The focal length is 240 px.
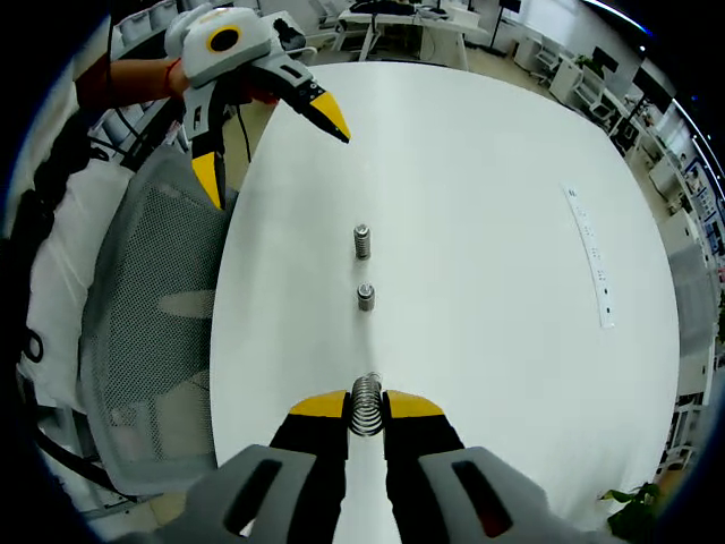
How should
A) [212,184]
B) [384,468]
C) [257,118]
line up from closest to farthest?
[212,184] → [384,468] → [257,118]

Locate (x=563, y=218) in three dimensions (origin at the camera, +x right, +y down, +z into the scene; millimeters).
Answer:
(338, -108, 297)

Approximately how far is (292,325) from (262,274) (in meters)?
0.077

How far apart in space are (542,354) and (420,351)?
0.167 m

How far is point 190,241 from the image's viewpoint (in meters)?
0.273

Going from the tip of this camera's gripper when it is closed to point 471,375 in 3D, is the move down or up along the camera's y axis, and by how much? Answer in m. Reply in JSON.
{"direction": "down", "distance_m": 0.043}

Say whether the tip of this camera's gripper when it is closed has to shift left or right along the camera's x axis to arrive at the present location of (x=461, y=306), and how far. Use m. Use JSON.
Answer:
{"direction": "right", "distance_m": 0.104}

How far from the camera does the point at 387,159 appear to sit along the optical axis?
0.330 metres

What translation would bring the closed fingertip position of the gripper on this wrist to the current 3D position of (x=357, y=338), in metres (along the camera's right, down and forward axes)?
(-0.014, -0.001, 0.125)

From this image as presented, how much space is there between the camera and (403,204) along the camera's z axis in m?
0.302

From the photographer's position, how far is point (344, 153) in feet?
1.101

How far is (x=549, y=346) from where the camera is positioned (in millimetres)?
237

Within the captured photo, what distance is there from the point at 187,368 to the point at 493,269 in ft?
1.382

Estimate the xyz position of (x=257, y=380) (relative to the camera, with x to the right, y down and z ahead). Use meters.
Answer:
(-0.125, 0.113, 0.236)

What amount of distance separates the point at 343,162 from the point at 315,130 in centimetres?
11.0

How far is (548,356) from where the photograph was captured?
0.233 metres

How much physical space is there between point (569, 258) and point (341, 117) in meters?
0.369

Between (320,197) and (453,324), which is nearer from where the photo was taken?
(453,324)

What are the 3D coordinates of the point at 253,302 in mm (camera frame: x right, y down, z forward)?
(-137, 25, 264)

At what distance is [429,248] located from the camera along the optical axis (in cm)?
28.1

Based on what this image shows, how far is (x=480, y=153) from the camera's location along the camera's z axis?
337 mm

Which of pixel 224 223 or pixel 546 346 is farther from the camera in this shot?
pixel 224 223

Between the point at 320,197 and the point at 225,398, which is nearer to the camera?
the point at 225,398

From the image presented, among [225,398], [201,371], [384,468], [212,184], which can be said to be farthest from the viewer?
[201,371]

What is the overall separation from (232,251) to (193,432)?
0.840 ft

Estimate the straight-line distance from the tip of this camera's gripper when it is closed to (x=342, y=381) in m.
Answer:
0.122

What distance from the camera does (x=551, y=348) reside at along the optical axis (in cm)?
23.5
